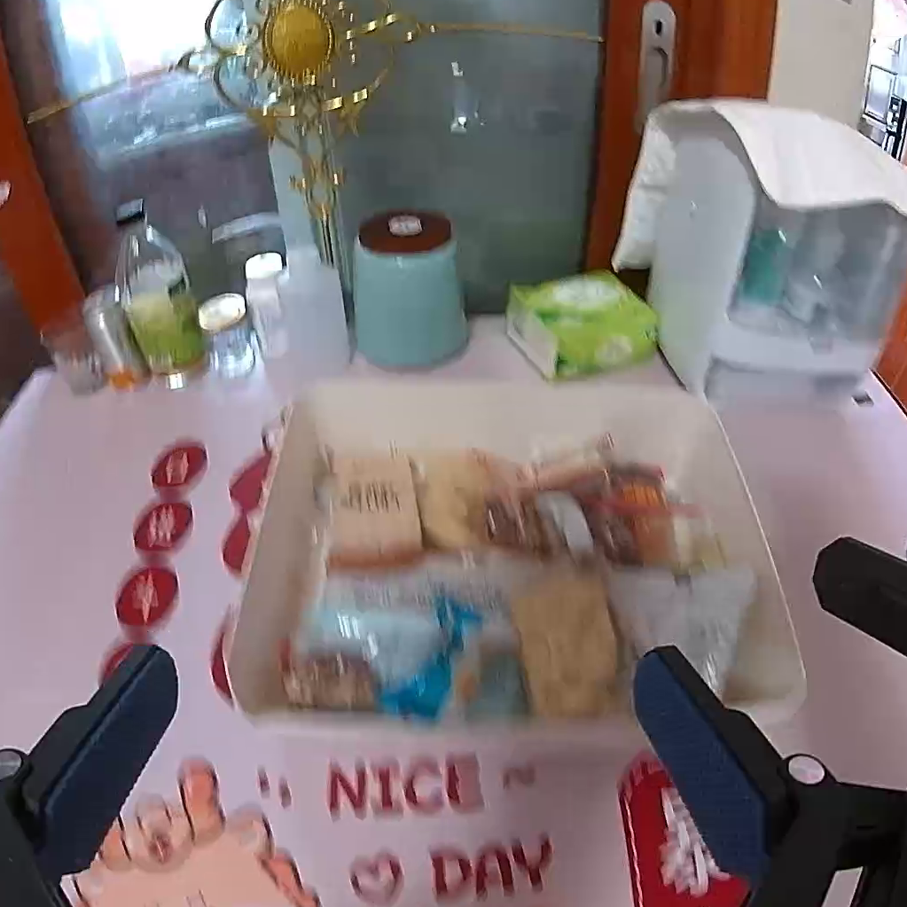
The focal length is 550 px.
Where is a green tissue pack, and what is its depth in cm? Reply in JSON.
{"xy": [581, 321], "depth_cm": 48.1}
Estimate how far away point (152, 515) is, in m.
0.444
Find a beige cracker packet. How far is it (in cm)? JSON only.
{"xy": [372, 503], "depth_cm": 38.5}
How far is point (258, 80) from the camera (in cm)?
40.1
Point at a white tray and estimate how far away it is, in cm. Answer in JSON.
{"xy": [492, 414], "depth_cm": 40.4}
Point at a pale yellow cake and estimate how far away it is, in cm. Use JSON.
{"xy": [453, 501], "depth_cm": 39.2}
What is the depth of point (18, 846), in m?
0.047
